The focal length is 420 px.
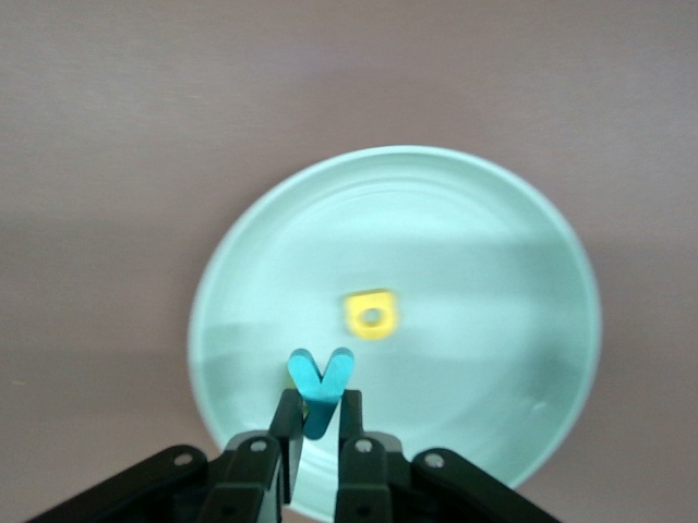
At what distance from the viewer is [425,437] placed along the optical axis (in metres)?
0.238

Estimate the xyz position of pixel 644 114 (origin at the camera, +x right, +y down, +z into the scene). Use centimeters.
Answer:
(15.0, -7.6, 21.4)

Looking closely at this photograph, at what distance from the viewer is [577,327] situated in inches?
8.34

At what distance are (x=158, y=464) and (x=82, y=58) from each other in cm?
18.5

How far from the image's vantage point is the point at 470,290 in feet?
0.725

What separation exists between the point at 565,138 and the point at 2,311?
0.300 metres

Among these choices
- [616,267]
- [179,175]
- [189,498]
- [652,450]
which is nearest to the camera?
[189,498]

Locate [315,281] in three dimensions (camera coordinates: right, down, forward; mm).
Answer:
(-18, 9, 215)

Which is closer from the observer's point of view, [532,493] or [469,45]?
[469,45]

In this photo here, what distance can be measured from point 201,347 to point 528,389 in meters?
0.171

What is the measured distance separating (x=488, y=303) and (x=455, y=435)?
0.258 ft

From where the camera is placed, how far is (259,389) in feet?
0.728

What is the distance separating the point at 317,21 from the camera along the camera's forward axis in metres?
0.196

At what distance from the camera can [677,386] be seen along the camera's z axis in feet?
0.805

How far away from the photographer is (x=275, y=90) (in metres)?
0.201

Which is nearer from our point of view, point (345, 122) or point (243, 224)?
point (243, 224)

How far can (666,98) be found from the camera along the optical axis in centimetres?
21.3
